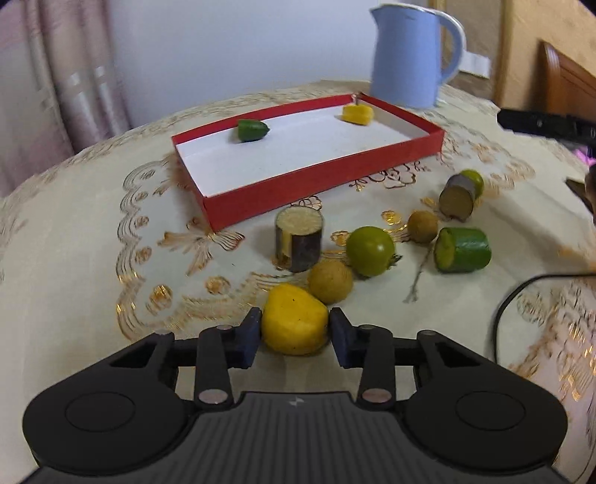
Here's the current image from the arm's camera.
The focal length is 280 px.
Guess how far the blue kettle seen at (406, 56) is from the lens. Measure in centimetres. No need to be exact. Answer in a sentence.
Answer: Along the camera's viewing axis, the blue kettle seen at (406, 56) is 43 centimetres out.
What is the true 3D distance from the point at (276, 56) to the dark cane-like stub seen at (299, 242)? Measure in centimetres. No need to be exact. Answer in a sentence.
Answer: The actual distance between the point at (276, 56) and the dark cane-like stub seen at (299, 242) is close to 110 centimetres.
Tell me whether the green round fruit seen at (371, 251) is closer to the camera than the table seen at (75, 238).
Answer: yes
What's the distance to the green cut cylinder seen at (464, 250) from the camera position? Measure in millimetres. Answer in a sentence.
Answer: The green cut cylinder seen at (464, 250) has a depth from the camera of 178 millimetres.
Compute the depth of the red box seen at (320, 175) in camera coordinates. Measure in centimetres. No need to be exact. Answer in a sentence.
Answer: The red box seen at (320, 175) has a depth from the camera of 25 centimetres.
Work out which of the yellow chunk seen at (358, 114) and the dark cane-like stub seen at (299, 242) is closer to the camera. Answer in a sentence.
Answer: Measured from the camera, the closer of the yellow chunk seen at (358, 114) and the dark cane-like stub seen at (299, 242) is the dark cane-like stub.
